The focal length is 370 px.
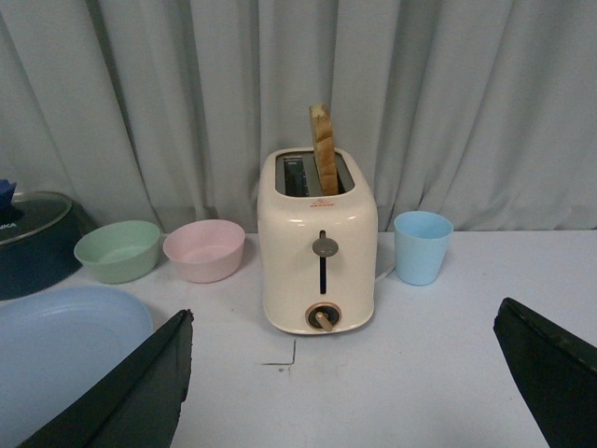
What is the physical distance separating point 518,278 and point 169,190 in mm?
546

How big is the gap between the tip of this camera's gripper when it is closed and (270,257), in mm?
287

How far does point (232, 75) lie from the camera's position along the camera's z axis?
0.48 meters

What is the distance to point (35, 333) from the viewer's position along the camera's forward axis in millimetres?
440

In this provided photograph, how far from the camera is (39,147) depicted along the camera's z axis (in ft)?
1.84

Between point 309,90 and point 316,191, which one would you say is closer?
point 316,191

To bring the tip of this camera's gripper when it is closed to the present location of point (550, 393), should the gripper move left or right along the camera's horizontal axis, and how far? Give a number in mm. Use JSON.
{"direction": "right", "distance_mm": 47}

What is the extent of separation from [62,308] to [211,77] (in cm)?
35.1

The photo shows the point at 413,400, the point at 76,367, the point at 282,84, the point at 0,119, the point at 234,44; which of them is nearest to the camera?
the point at 413,400

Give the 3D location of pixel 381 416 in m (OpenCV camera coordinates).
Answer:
(0.077, 0.176, 0.345)

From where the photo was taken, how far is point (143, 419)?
74 mm

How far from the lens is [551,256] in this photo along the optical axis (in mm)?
571

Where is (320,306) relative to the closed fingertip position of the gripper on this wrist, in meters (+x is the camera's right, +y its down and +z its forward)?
(0.015, 0.060, 0.292)

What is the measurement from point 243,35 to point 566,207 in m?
0.56

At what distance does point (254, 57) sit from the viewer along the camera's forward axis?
0.48 metres

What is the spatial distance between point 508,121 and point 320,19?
29.7 centimetres

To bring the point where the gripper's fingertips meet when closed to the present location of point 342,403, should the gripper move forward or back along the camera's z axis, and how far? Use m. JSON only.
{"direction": "forward", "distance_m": 0.255}

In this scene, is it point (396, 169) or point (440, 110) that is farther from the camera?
point (396, 169)

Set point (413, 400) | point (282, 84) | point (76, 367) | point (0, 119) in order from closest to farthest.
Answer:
point (413, 400) < point (76, 367) < point (282, 84) < point (0, 119)

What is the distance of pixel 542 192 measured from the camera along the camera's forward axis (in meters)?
0.58

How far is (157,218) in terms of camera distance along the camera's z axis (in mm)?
639

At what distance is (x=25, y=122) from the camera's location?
21.18 inches

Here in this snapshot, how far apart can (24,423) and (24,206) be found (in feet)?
1.11

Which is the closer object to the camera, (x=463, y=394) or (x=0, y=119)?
(x=463, y=394)

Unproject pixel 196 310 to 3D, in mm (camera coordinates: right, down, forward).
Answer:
(-133, 106, 480)

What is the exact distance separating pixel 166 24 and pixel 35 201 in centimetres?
34.4

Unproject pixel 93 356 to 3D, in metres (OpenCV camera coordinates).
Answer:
(-0.230, 0.143, 0.412)
